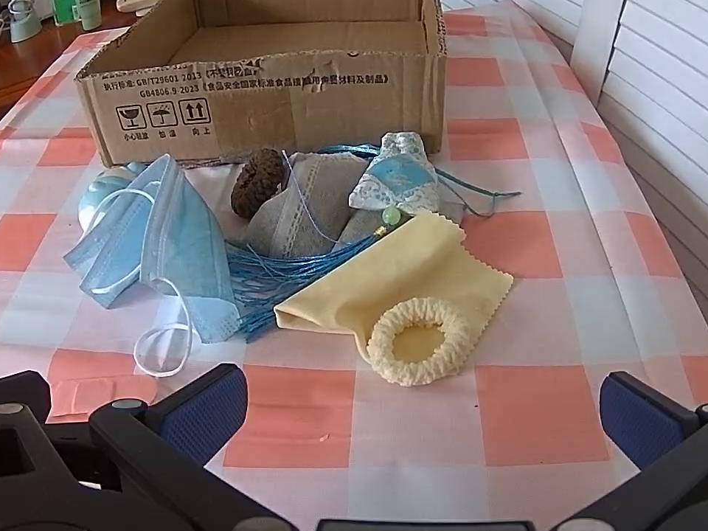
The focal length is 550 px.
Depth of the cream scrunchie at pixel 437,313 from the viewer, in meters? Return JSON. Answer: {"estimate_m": 0.257}
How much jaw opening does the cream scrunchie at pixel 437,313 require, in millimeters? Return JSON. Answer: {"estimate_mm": 48}
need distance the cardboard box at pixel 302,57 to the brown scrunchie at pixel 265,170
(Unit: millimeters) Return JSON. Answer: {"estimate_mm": 73}
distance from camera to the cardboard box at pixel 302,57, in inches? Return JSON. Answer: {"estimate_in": 12.4}
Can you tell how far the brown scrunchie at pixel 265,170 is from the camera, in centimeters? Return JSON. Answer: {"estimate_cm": 31.0}
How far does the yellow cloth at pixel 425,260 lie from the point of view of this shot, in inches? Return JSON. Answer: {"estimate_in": 10.8}
